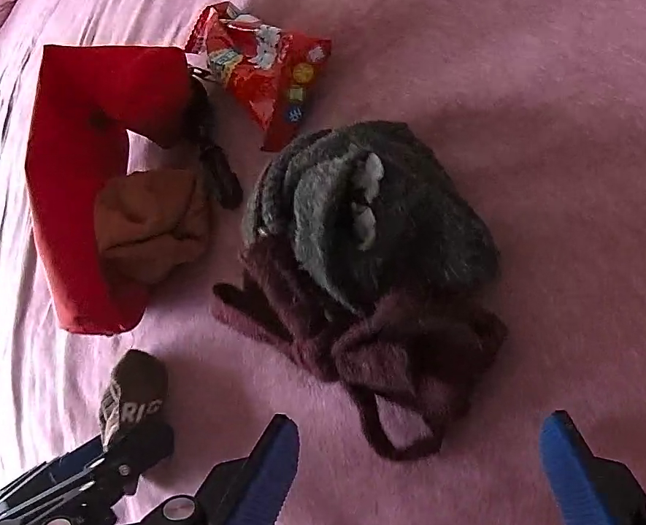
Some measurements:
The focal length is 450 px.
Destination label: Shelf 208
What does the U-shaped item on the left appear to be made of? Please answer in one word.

Fabric

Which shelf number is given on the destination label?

The destination label gives shelf number 208.

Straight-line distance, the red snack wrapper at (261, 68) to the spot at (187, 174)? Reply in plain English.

That's roughly 6.2 cm.

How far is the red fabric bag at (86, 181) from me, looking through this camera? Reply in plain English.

It's 18.9 cm away.

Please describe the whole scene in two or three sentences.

A pink, slightly wrinkled cloth surface holds a fuzzy dark grey item resting against a dark maroon one near the centre. To the left are a red U-shaped item with a black strap, a crumpled brown piece of cloth and a small dark item with pale lettering, while a shiny red packet lies near the top. Black and blue gripper parts extend into view from the bottom edge.

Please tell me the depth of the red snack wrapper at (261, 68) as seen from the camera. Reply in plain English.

17.5 cm or so.

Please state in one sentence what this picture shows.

The picture shows several soft fabric items and a shiny red packet lying on a pink cloth surface, with parts of a gripper visible along the bottom edge.

